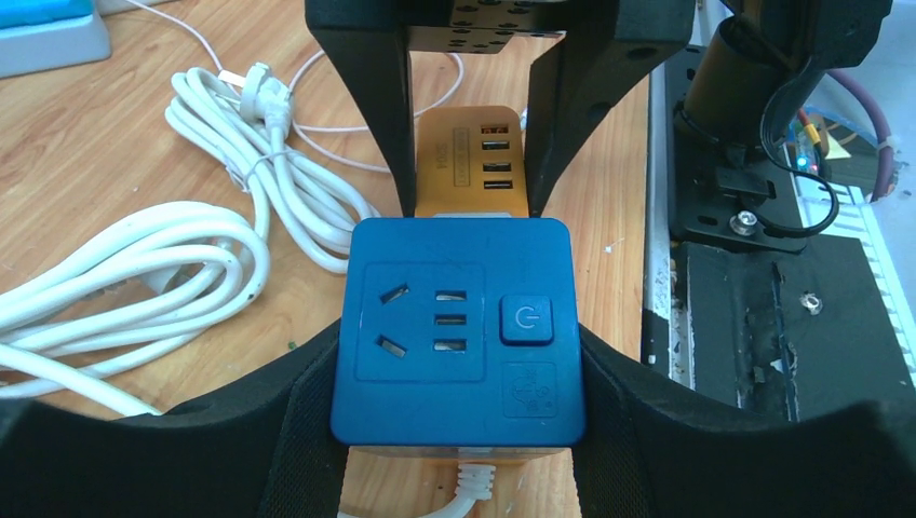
Measure the width of the blue cube socket at [459, 366] from the image.
A. 3 cm
B. 6 cm
B

Which has the larger distance to the camera, the blue cube socket at [459, 366] or the orange socket strip?
A. the blue cube socket
B. the orange socket strip
B

